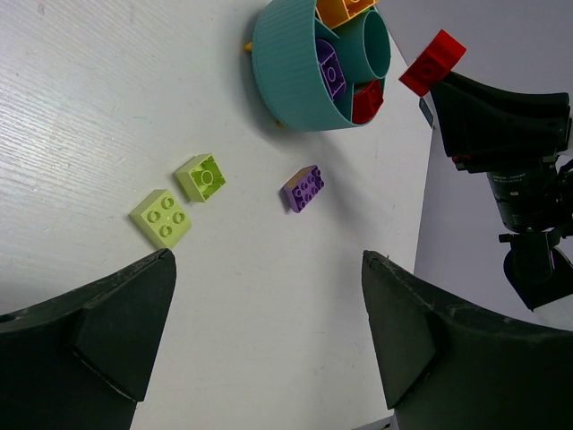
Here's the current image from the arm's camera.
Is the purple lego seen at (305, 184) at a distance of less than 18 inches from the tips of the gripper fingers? yep
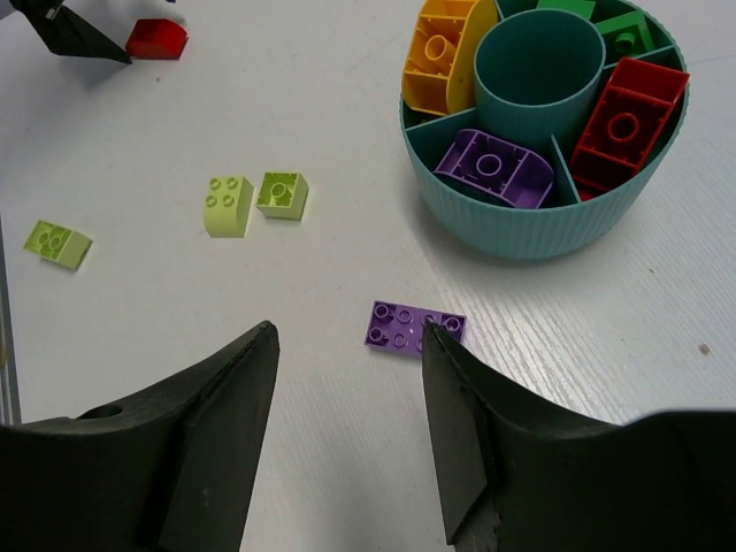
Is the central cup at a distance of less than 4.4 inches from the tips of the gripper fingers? nope
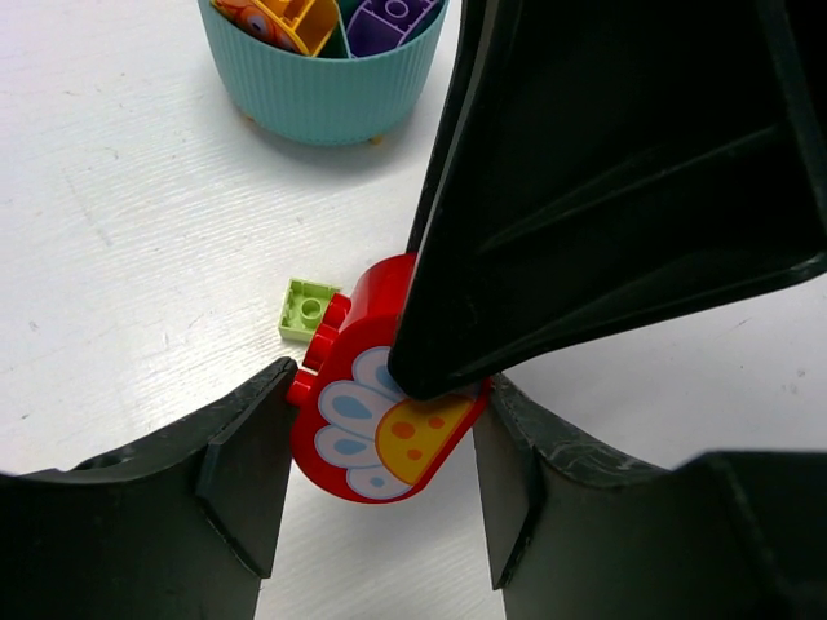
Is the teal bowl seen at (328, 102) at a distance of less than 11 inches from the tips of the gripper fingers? yep
